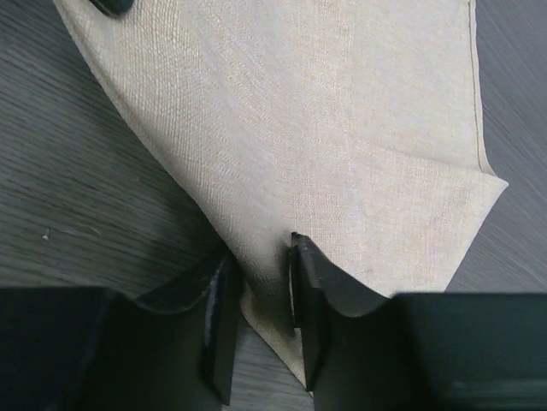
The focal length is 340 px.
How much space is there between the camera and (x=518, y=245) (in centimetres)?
31.7

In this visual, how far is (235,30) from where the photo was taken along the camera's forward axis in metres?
0.154

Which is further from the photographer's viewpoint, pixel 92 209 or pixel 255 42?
pixel 255 42

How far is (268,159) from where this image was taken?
0.514 feet

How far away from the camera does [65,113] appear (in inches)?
4.75

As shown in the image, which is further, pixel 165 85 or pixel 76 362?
pixel 165 85

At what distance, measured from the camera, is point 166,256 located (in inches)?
5.37

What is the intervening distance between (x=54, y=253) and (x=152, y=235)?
0.111 feet

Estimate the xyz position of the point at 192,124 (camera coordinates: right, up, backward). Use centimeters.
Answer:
(-2.8, 2.8, -11.5)

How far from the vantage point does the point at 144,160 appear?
135 mm

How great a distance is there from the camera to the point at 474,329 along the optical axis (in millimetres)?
32

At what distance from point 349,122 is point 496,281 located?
207mm

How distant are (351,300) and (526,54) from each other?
439 mm

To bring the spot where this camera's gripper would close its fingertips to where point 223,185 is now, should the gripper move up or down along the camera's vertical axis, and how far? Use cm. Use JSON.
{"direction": "up", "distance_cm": 2.5}

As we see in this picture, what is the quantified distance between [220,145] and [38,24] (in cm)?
7.7

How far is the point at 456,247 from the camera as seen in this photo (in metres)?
0.231

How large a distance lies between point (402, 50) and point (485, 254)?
18.1 cm

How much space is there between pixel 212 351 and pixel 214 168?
7.0cm

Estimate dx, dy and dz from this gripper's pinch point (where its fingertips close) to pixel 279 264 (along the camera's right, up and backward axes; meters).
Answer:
(0.005, -0.007, 0.004)

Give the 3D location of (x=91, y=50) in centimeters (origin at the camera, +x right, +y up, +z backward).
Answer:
(-5.4, 4.5, -9.7)

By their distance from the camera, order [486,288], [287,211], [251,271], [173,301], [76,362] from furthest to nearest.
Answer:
[486,288] > [287,211] > [251,271] > [173,301] > [76,362]

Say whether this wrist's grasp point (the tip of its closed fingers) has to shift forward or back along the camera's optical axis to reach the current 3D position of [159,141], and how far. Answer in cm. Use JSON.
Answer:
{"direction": "back", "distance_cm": 3.7}

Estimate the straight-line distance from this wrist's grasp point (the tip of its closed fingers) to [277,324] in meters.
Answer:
0.036

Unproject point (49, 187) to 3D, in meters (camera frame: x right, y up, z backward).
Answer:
(-0.079, 0.006, -0.116)

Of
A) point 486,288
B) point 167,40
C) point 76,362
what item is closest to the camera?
point 76,362

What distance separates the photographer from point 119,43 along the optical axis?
10.0 centimetres

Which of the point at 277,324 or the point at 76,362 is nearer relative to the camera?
the point at 76,362
